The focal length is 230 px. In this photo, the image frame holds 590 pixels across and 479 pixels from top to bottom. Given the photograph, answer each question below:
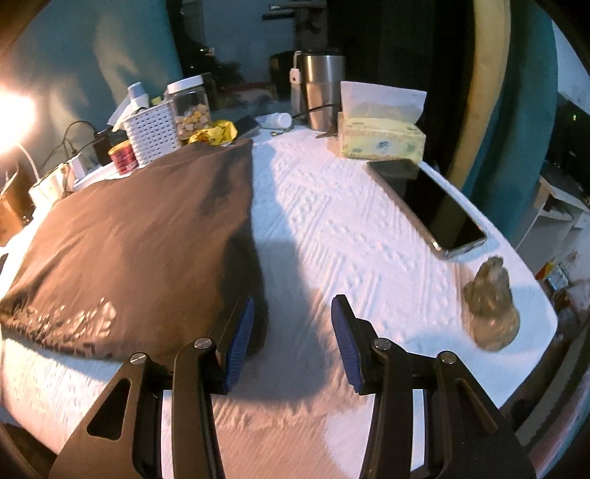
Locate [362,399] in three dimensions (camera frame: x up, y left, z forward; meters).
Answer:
(-0.093, -0.041, 0.104)

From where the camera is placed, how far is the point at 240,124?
1.313 feet

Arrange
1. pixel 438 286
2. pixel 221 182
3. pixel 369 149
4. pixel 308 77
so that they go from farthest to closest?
pixel 308 77 > pixel 369 149 > pixel 221 182 > pixel 438 286

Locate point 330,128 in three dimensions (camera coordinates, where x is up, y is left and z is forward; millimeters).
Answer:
(208, -70, 381)

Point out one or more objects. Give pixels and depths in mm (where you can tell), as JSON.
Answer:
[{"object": "steel tumbler", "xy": [321, 92], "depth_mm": 335}, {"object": "small figurine", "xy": [492, 306]}, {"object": "phone", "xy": [428, 206], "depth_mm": 207}, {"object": "tissue box", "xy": [380, 136], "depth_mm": 266}]

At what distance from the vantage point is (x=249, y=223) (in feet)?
0.685

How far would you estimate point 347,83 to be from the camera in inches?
9.21

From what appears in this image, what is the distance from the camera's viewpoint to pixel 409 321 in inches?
5.39

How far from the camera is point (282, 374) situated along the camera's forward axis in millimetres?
120

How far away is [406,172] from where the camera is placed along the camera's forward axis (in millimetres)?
253

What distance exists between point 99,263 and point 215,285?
163mm

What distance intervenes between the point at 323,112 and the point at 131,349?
16.93 inches

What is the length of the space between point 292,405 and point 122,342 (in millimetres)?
129

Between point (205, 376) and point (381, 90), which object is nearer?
point (205, 376)

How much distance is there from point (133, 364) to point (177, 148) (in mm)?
411

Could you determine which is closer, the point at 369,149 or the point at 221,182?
the point at 221,182

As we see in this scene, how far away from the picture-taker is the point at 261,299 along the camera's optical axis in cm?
16.0

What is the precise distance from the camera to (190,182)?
0.837 feet
